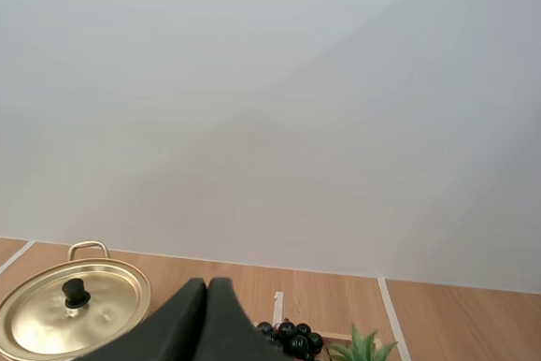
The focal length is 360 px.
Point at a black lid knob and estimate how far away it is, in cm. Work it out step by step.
Location: (76, 295)
Endpoints: (67, 280), (81, 306)
Size in pixels = √((81 − 67)² + (306 − 280)²) = 30 px
True size ≈ 3.3 cm
Depth = focal length × true size / size in pixels = 360 × 3.3 / 30 = 39.6 cm
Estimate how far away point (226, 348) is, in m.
0.069
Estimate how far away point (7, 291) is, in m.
0.537
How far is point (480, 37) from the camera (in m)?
0.422
